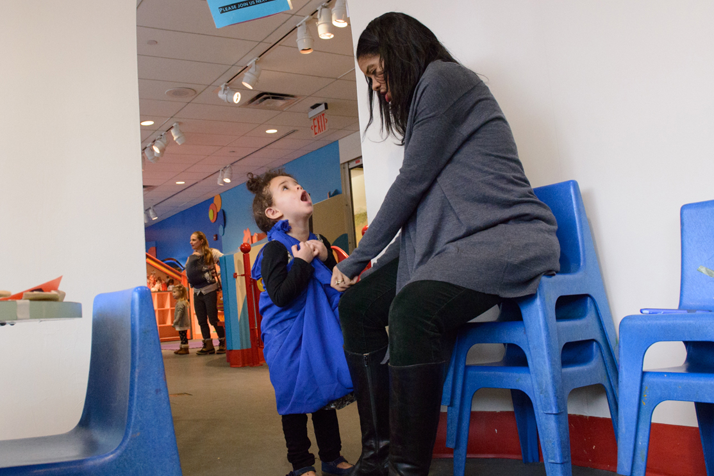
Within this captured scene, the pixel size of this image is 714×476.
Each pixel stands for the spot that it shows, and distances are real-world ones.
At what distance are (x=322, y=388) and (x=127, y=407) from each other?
2.97 feet

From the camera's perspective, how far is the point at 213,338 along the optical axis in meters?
9.68

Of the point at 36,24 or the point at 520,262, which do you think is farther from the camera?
the point at 36,24

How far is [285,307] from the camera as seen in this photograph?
1.82m

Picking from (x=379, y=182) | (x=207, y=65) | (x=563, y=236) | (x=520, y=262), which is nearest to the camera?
(x=520, y=262)

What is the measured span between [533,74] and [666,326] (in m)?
1.00

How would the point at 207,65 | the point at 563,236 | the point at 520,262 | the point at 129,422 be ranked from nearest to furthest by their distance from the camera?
1. the point at 129,422
2. the point at 520,262
3. the point at 563,236
4. the point at 207,65

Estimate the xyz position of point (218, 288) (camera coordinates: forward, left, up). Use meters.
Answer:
(6.81, 1.50, -0.55)

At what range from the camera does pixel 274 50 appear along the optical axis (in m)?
4.96

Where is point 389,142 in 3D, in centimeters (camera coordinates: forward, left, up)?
(225, -11, 34)

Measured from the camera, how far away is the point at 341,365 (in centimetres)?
178

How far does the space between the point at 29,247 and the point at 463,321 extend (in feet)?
4.10

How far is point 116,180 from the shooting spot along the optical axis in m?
1.92

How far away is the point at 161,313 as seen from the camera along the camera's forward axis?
9.55 m

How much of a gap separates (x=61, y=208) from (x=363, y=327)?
0.97 m

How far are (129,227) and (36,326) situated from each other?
1.29 feet

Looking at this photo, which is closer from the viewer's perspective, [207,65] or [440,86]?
[440,86]

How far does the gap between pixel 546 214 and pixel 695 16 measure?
0.63 m

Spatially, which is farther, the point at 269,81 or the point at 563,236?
the point at 269,81

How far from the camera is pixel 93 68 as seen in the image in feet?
6.36

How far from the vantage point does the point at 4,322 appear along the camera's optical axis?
32.8 inches

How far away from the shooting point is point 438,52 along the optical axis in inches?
68.1

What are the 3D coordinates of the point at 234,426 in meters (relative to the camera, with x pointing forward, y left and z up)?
(2.73, 0.53, -0.82)
